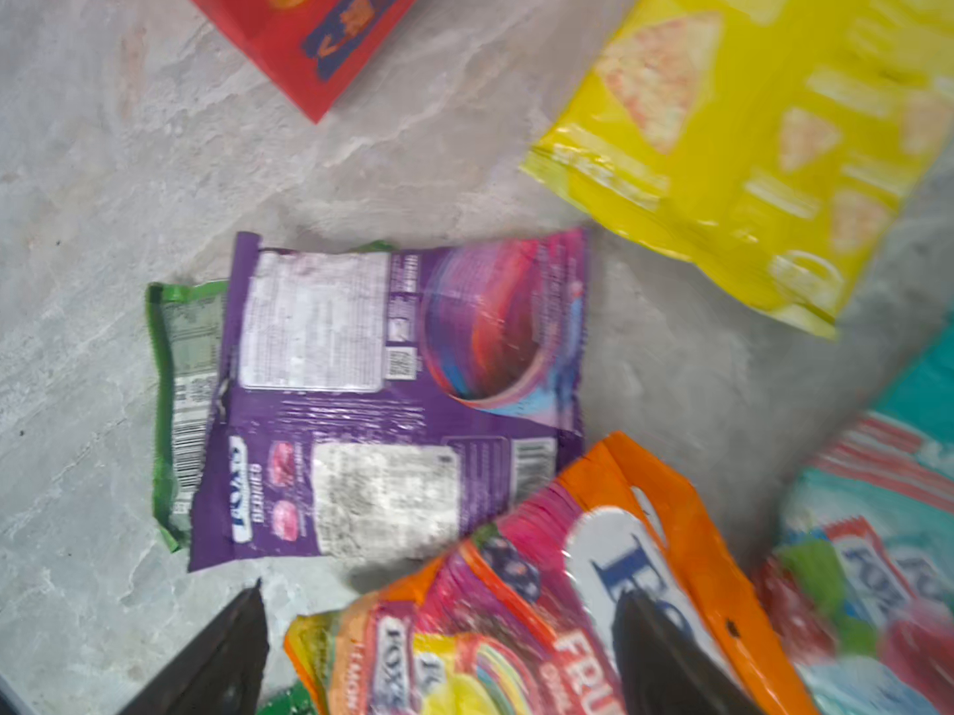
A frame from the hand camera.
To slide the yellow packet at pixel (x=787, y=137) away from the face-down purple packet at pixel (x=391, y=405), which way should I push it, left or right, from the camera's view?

right

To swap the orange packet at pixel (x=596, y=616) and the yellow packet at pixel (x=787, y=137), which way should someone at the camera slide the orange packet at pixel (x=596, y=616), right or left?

right

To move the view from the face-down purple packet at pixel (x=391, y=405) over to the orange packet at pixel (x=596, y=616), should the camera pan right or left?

right

